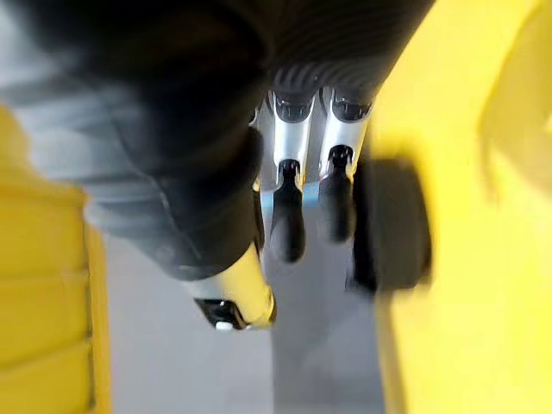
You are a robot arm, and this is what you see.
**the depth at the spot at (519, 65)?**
Estimated at 18.4cm.

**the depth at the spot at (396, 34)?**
Estimated at 6.9cm.

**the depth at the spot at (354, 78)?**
Estimated at 8.8cm.

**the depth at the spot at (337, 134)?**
Estimated at 12.6cm.

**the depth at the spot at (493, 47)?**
Estimated at 20.6cm.

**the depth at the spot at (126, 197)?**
Estimated at 6.7cm.

